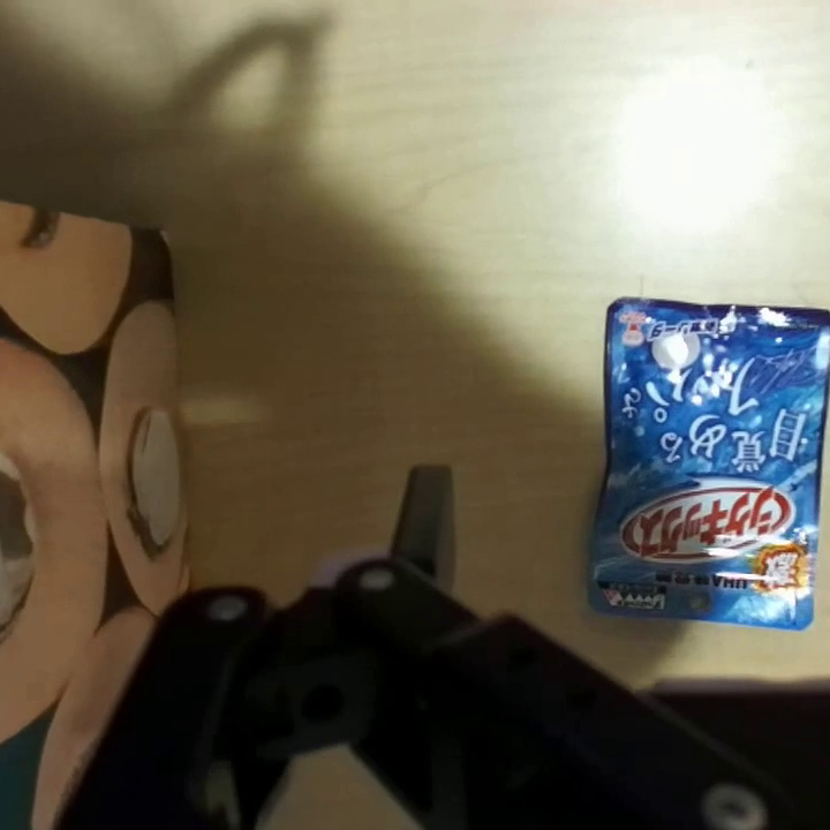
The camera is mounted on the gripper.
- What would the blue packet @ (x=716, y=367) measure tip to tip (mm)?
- Somewhere around 119 mm.
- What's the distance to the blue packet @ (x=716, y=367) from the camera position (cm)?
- 31 cm from the camera.
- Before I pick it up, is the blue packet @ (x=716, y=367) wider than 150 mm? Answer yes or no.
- no
